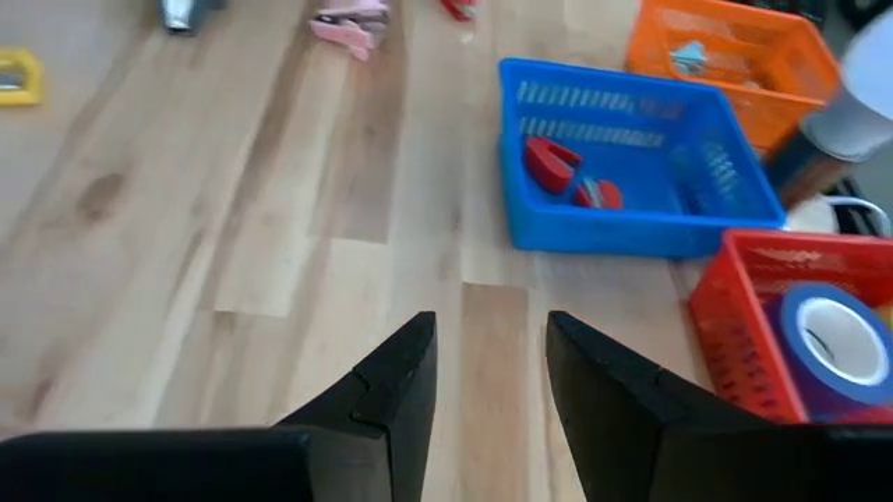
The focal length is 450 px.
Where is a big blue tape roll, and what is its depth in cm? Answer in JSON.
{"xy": [832, 333], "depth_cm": 23.3}
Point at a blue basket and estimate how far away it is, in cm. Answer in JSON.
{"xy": [652, 131], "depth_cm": 31.8}
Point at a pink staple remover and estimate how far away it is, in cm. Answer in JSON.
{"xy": [349, 23], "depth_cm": 33.3}
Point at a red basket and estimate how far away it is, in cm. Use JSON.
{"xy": [763, 260], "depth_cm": 24.9}
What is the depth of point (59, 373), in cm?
19.5
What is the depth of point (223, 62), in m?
0.308
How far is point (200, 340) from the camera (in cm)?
21.3
